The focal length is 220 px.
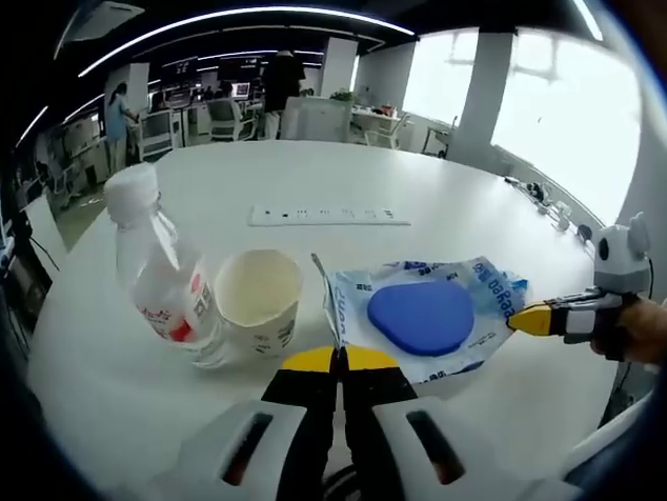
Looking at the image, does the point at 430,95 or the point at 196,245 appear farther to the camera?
the point at 430,95

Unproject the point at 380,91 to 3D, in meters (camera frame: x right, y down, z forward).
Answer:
(1.061, -3.708, 4.117)

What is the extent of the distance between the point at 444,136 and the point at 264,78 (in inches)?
89.88

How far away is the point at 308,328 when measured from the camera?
0.220m

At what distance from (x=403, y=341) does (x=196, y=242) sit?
0.312 metres

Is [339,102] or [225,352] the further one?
[339,102]

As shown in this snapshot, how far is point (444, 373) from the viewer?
138 millimetres

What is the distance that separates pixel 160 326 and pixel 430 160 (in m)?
1.060

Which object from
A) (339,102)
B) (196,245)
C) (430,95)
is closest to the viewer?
(196,245)

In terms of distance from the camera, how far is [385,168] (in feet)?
2.128

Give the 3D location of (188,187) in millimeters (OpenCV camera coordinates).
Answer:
(-345, -147, 431)

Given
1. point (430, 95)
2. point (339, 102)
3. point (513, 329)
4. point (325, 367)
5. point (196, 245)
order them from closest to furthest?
point (325, 367), point (513, 329), point (196, 245), point (339, 102), point (430, 95)

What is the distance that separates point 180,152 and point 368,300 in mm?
912

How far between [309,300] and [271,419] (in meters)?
0.195

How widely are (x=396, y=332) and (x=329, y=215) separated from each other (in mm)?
277

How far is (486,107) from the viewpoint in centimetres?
178.2

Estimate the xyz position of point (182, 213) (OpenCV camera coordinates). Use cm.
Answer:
(-28.9, -7.0, 35.0)

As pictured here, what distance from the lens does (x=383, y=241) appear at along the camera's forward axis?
1.157ft

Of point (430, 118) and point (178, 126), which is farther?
point (430, 118)

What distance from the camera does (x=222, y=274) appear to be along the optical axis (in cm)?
15.5

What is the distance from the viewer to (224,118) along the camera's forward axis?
202.3 cm

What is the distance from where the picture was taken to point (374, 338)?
149mm

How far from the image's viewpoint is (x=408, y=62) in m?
2.992
